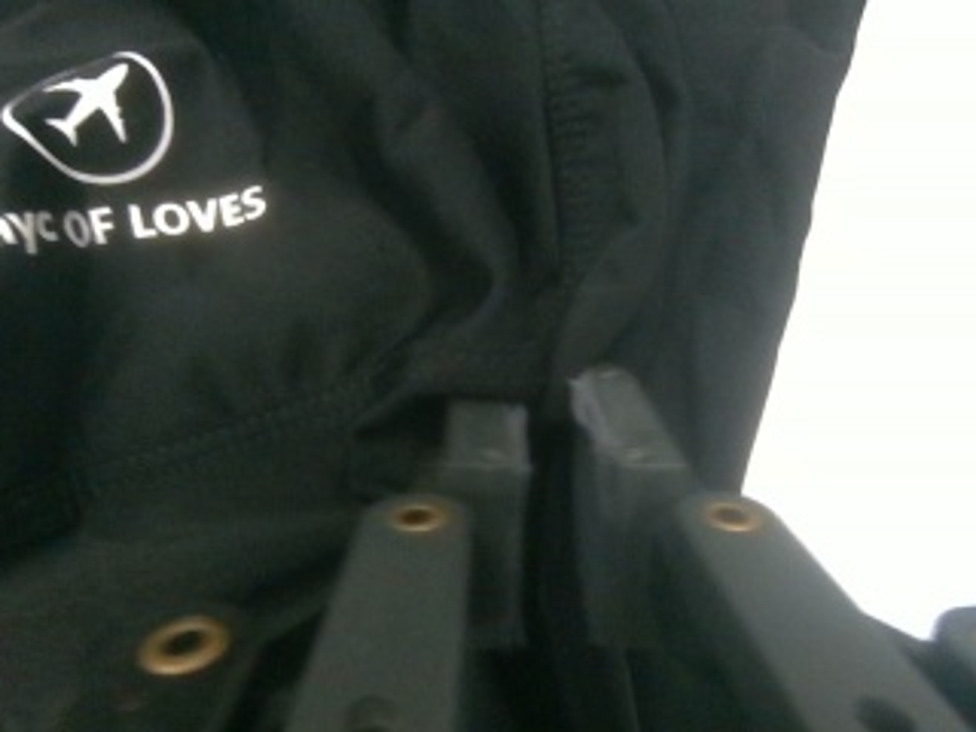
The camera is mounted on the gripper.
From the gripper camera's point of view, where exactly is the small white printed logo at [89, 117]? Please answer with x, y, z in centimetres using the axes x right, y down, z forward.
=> -8.2, -5.3, 13.9
